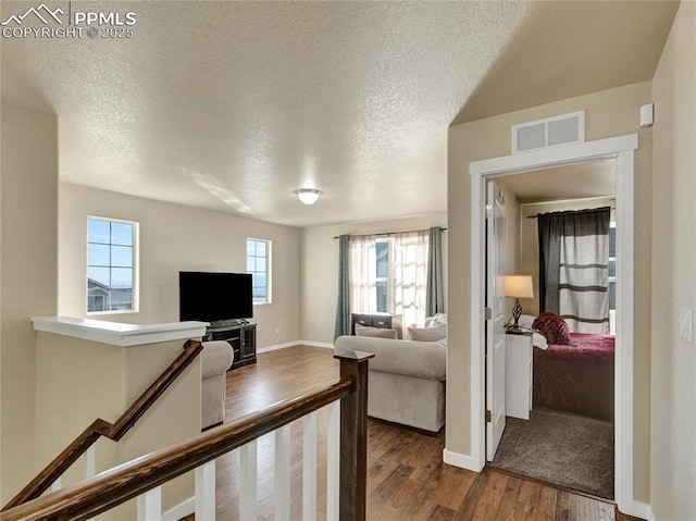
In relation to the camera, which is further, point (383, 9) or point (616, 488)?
point (616, 488)

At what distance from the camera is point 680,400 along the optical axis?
1510 millimetres

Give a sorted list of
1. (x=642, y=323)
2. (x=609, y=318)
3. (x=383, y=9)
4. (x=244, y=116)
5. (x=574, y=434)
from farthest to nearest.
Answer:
(x=609, y=318), (x=574, y=434), (x=244, y=116), (x=642, y=323), (x=383, y=9)

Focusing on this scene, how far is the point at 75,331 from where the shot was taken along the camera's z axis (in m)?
2.09

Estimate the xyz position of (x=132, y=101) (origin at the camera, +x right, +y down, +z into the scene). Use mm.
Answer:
(-1369, -1007, 2305)

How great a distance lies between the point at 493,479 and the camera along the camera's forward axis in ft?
7.97

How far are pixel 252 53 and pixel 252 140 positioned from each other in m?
1.17

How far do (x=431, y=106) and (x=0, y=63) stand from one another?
7.89 feet

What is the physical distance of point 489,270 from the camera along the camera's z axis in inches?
105

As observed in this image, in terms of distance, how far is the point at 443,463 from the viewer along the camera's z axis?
2648 millimetres

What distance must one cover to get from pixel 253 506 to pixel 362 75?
2.00 m

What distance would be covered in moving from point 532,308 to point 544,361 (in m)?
2.05

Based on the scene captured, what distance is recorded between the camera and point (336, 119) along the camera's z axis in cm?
255

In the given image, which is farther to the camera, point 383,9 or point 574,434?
point 574,434

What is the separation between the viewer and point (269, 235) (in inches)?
280

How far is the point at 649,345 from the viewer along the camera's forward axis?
2.03m

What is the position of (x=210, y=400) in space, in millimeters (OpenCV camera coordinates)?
(-1287, 1312, 3400)

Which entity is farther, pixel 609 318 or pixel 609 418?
pixel 609 318

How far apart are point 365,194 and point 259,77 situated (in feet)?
9.33

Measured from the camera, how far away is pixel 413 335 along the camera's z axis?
3705 mm

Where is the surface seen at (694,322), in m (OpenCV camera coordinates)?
(1.30, 0.23, 1.36)

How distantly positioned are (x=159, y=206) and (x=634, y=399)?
561 centimetres

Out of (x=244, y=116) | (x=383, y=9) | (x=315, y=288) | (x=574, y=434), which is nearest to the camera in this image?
(x=383, y=9)
